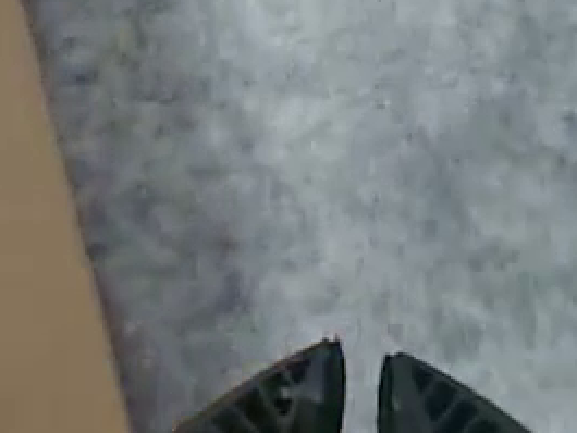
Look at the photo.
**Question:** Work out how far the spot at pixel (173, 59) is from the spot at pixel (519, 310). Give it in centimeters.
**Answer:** 7cm

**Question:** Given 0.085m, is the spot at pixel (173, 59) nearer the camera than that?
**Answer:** No

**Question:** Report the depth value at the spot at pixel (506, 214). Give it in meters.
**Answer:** 0.16m

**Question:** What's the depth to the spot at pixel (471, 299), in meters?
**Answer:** 0.16m

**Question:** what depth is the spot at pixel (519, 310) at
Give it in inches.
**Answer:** 6in

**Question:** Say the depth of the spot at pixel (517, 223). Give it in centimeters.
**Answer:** 16cm

